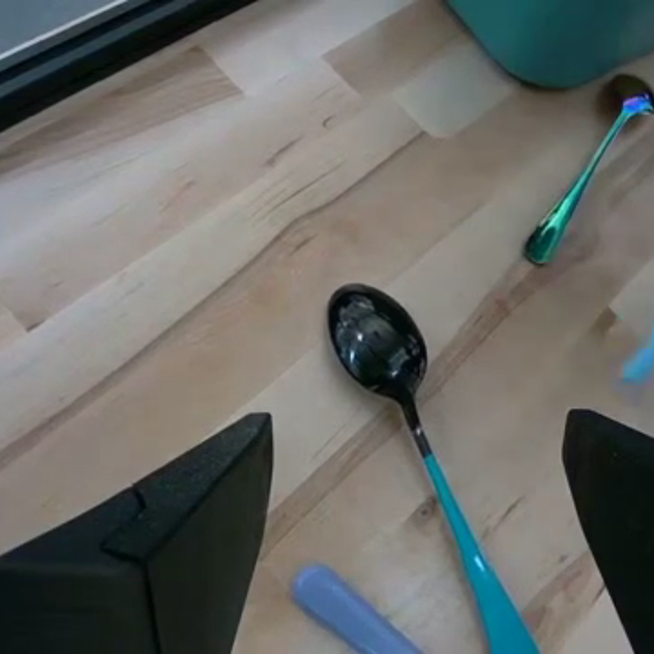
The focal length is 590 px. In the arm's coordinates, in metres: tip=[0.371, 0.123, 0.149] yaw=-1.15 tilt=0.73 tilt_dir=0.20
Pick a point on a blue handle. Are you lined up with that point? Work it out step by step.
Blue handle: pixel (642, 364)
Going straight down, the gripper lands at: (319, 505)
Gap right in the image ≈ 0.173 m
Gap up in the image ≈ 0.076 m
Image right, in the arm's axes = (cos(yaw), sin(yaw)) = (cos(-1.15), sin(-1.15)) = (0.408, -0.913)
Image up, in the arm's axes = (-sin(yaw), cos(yaw)) = (0.913, 0.408)
Move = gap right · image right + gap up · image up = 0.173 · (0.408, -0.913) + 0.076 · (0.913, 0.408) = (0.140, -0.127) m
New position = tip + move = (0.371, 0.123) + (0.140, -0.127) = (0.511, -0.004) m
Distance to move = √(0.140² + (-0.127)²) = 0.189 m
Lined up (within 0.02 m)? 0.189 ≥ 0.02, so no
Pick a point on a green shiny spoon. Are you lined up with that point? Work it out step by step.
Green shiny spoon: pixel (629, 89)
Going straight down, the gripper lands at: (319, 505)
Gap right in the image ≈ 0.192 m
Gap up in the image ≈ 0.259 m
Image right, in the arm's axes = (cos(yaw), sin(yaw)) = (cos(-1.15), sin(-1.15)) = (0.408, -0.913)
Image up, in the arm's axes = (-sin(yaw), cos(yaw)) = (0.913, 0.408)
Move = gap right · image right + gap up · image up = 0.192 · (0.408, -0.913) + 0.259 · (0.913, 0.408) = (0.315, -0.070) m
New position = tip + move = (0.371, 0.123) + (0.315, -0.070) = (0.686, 0.053) m
Distance to move = √(0.315² + (-0.070)²) = 0.323 m
Lined up (within 0.02 m)? 0.323 ≥ 0.02, so no
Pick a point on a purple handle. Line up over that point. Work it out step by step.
Purple handle: pixel (327, 598)
Going straight down, the gripper lands at: (319, 505)
Gap right in the image ≈ 0.004 m
Gap up in the image ≈ -0.037 m
Image right, in the arm's axes = (cos(yaw), sin(yaw)) = (cos(-1.15), sin(-1.15)) = (0.408, -0.913)
Image up, in the arm's axes = (-sin(yaw), cos(yaw)) = (0.913, 0.408)
Move = gap right · image right + gap up · image up = 0.004 · (0.408, -0.913) + (-0.037) · (0.913, 0.408) = (-0.032, -0.019) m
New position = tip + move = (0.371, 0.123) + (-0.032, -0.019) = (0.339, 0.104) m
Distance to move = √((-0.032)² + (-0.019)²) = 0.037 m
Lined up before moving (within 0.02 m)? 0.037 ≥ 0.02, so no
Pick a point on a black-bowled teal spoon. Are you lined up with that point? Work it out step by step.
Black-bowled teal spoon: pixel (375, 336)
Going straight down, the gripper lands at: (319, 505)
Gap right in the image ≈ 0.023 m
Gap up in the image ≈ 0.076 m
Image right, in the arm's axes = (cos(yaw), sin(yaw)) = (cos(-1.15), sin(-1.15)) = (0.408, -0.913)
Image up, in the arm's axes = (-sin(yaw), cos(yaw)) = (0.913, 0.408)
Move = gap right · image right + gap up · image up = 0.023 · (0.408, -0.913) + 0.076 · (0.913, 0.408) = (0.079, 0.010) m
New position = tip + move = (0.371, 0.123) + (0.079, 0.010) = (0.450, 0.133) m
Distance to move = √(0.079² + 0.010²) = 0.080 m
Lined up (within 0.02 m)? 0.080 ≥ 0.02, so no
